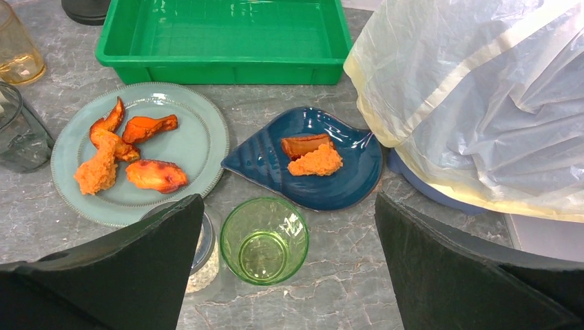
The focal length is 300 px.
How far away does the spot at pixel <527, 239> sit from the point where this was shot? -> About 40.4 centimetres from the camera.
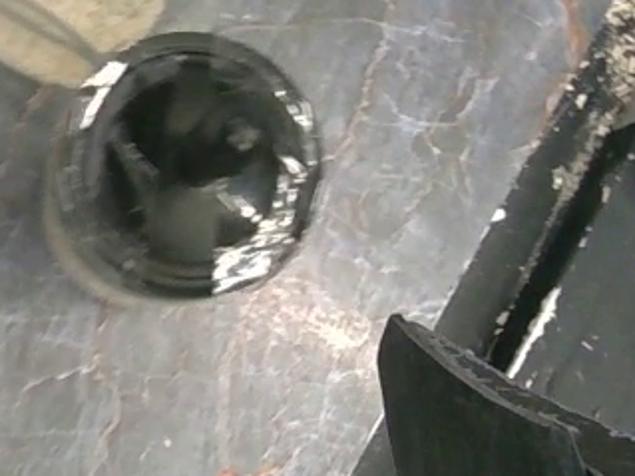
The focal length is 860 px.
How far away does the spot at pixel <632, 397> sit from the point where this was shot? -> About 35.0 centimetres from the camera.
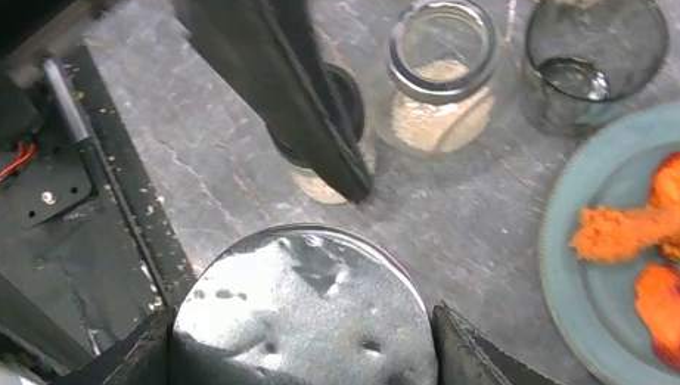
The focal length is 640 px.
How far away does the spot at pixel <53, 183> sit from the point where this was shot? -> About 51.1 centimetres from the camera.
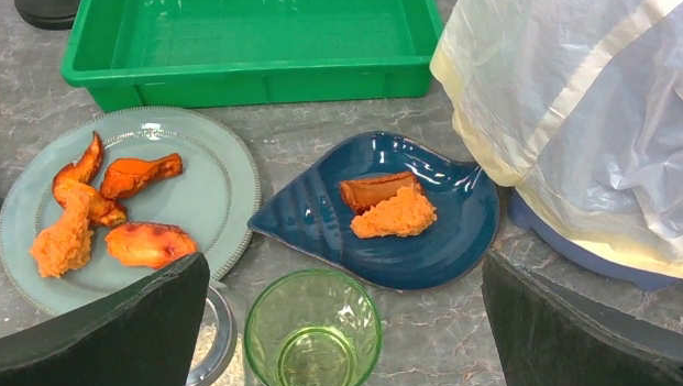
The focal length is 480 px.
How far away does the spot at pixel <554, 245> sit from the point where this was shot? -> About 39.7 centimetres from the camera.
